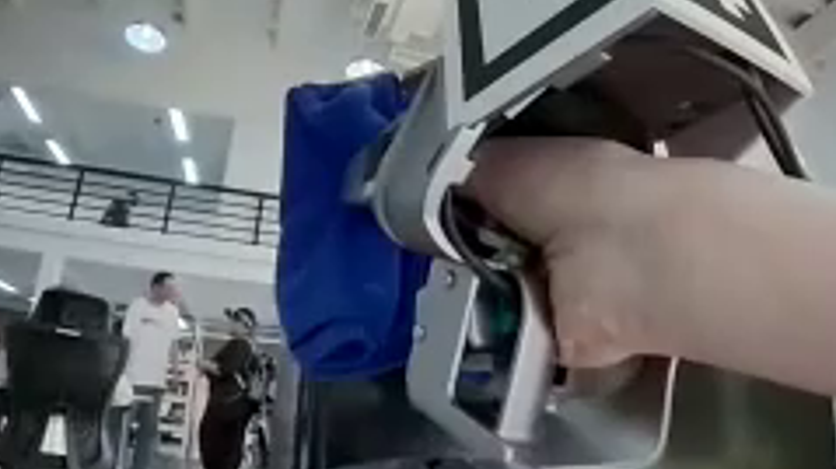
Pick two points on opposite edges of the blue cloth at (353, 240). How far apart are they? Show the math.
True span ≈ 14.1 cm
Edge pixels: (353, 82), (353, 376)
Apparent span = 376 − 82 = 294 px
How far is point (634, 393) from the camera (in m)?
0.17
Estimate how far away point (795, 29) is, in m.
2.50
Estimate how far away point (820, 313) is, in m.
0.10
